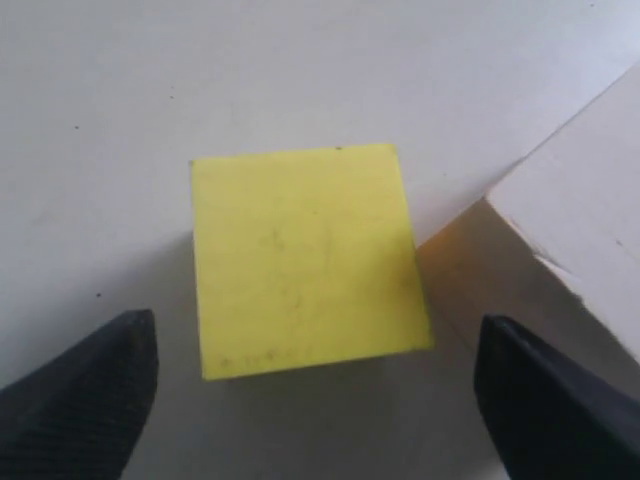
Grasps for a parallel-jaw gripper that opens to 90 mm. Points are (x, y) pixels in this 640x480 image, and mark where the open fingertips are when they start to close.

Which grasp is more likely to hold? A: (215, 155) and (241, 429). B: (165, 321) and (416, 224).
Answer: A

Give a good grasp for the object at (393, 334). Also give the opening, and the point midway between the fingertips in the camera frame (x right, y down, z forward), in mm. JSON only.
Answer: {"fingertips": [[168, 254], [426, 362]], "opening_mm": 89, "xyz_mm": [-7, 29, 157]}

